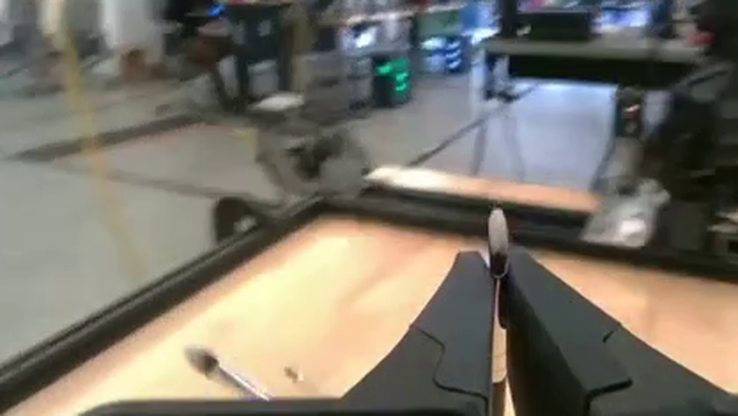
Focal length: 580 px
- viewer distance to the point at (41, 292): 2.208m.
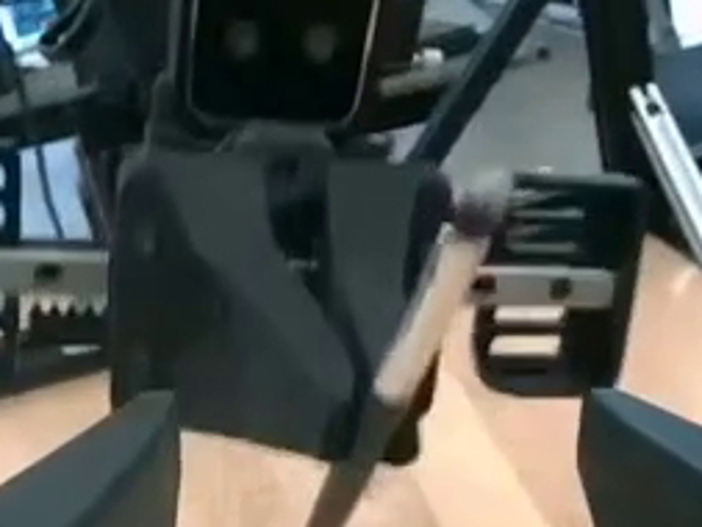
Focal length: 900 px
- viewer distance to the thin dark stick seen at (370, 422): 0.144m.
